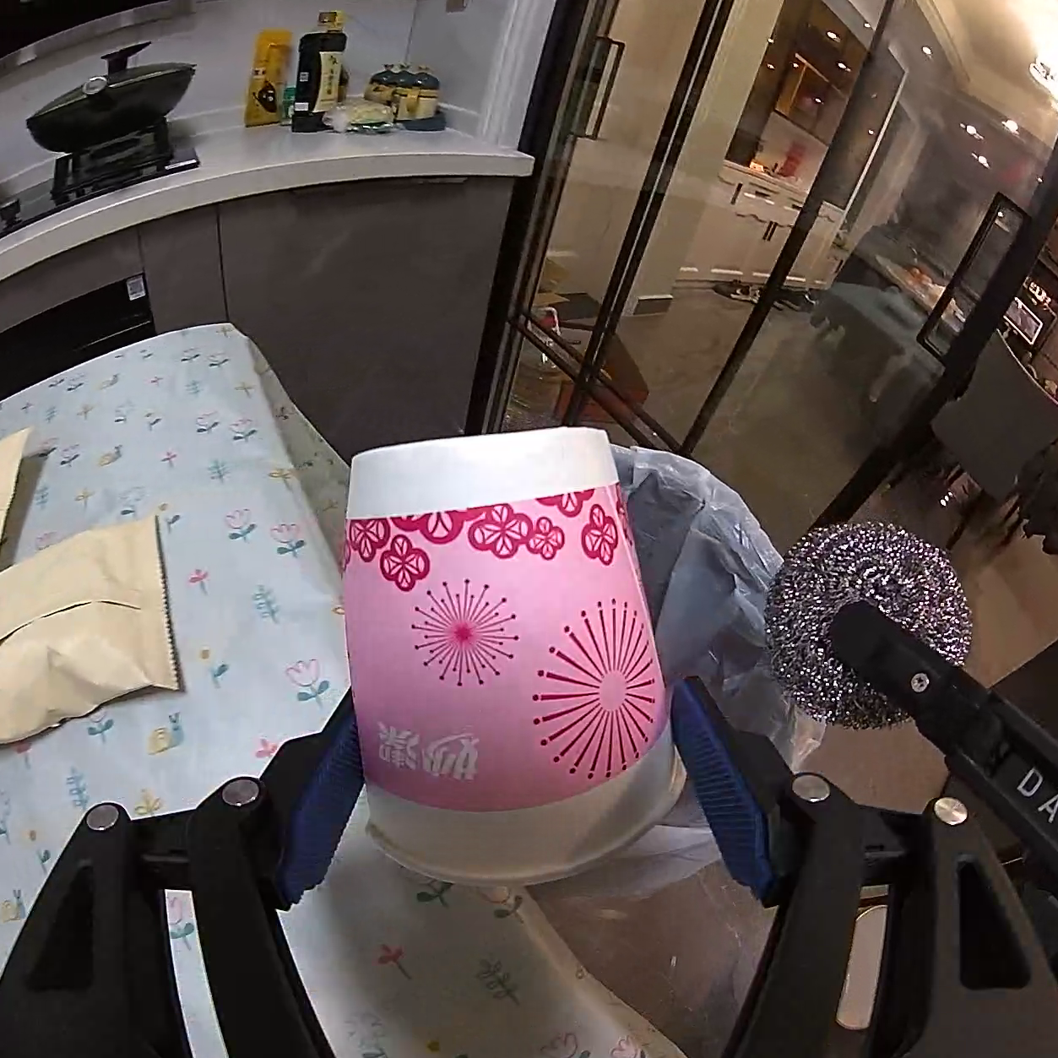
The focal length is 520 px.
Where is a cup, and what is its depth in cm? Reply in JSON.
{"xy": [518, 752], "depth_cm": 8.5}
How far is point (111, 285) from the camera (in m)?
0.484
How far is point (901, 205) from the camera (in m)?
0.359
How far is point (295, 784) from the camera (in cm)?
7.4
